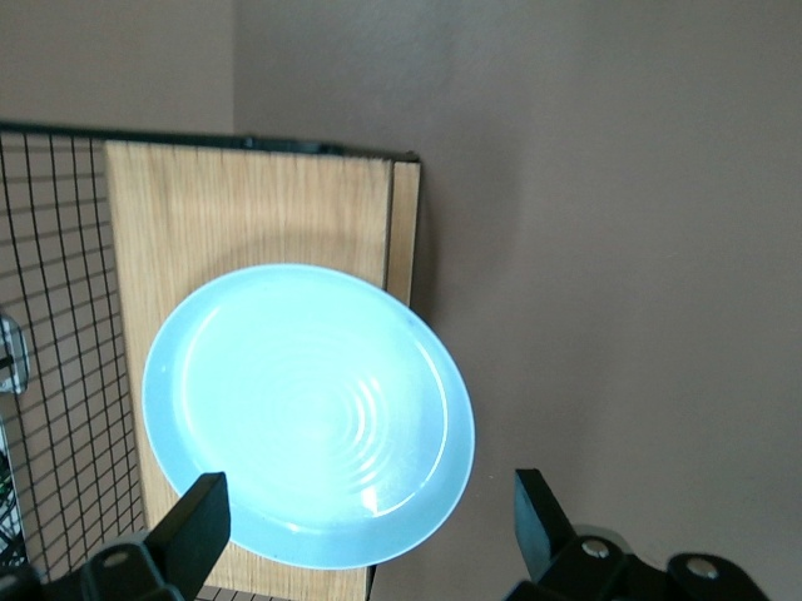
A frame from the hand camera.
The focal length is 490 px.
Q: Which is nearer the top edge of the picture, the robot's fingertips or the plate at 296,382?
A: The plate at 296,382
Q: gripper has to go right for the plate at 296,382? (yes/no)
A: No
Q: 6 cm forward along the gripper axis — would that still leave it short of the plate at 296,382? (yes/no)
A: Yes
